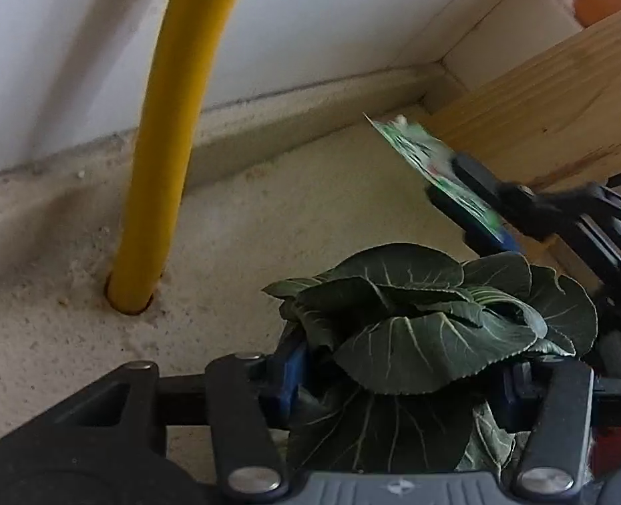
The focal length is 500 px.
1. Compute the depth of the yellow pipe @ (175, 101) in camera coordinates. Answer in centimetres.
roughly 13.1 cm
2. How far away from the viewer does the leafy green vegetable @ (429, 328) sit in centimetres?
roughly 10.4 cm
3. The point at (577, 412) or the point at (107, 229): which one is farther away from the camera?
the point at (107, 229)
